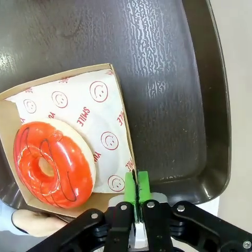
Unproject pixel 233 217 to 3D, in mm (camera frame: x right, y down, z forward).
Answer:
(295, 244, 416)

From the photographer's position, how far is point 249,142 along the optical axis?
0.370 meters

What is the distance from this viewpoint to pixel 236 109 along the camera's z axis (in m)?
0.359

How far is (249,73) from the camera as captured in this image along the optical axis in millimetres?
337

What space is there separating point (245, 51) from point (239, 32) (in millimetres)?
42

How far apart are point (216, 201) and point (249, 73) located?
296mm

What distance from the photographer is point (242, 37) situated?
32.1cm

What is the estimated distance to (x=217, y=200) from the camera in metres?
0.386

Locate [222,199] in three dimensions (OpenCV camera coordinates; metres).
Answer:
(0.242, 0.181, 0.410)

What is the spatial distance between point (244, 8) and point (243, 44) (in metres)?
0.091

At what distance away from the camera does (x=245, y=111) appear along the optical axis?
14.02 inches

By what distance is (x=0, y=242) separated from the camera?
199.4 centimetres

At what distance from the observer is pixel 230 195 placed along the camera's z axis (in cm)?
40.4

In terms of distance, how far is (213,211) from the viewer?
392 millimetres

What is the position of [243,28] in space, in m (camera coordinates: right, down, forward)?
(0.255, -0.210, 0.315)
